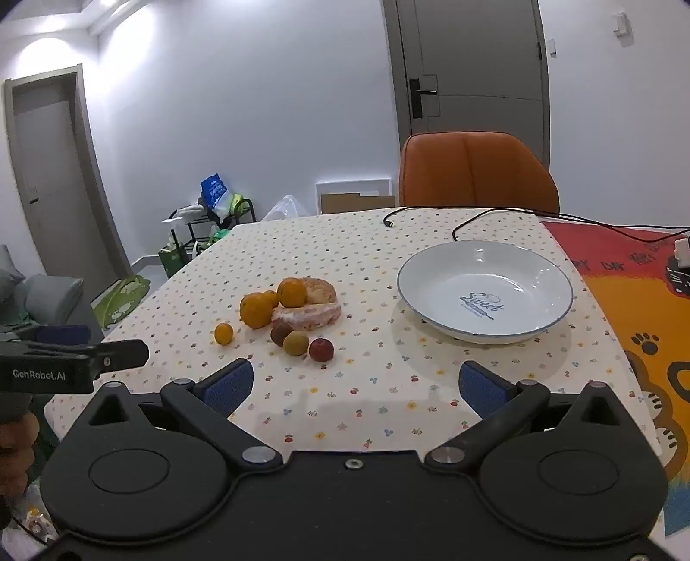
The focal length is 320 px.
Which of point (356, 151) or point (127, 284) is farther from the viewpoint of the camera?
point (127, 284)

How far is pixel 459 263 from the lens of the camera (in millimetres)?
425

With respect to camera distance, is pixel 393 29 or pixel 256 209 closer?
pixel 393 29

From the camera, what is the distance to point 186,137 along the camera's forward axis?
6.236ft

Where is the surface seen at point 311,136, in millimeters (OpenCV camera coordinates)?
(-259, -895, 1779)

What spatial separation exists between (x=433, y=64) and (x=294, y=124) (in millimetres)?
889

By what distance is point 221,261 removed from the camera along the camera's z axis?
0.587m

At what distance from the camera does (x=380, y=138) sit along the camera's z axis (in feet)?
5.647

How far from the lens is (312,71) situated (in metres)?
1.567

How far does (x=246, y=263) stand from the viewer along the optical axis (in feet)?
1.830

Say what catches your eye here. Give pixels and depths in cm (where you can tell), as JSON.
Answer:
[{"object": "empty white plate", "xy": [485, 291], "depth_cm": 38.4}, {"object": "red-orange mat", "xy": [638, 302]}]

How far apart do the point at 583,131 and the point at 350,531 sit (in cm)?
165.0

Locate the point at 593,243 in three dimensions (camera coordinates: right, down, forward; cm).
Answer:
(44.7, -8.0, 47.9)

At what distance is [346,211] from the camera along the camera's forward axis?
192.1 centimetres

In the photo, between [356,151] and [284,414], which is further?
[356,151]

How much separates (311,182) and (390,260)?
5.233 feet

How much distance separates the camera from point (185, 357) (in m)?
0.348

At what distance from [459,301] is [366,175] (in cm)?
162.6
